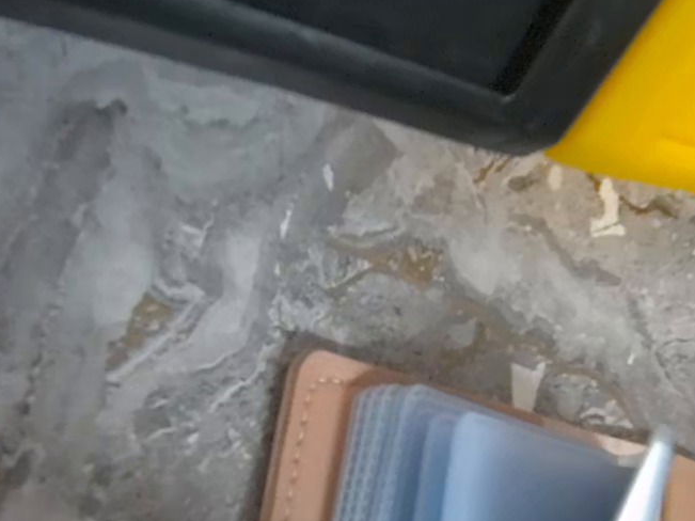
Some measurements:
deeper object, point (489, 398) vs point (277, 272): point (489, 398)
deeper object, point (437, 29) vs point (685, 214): point (685, 214)
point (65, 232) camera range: 10 cm
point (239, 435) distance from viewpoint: 11 cm
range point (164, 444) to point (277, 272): 3 cm
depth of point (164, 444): 11 cm
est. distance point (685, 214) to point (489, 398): 8 cm
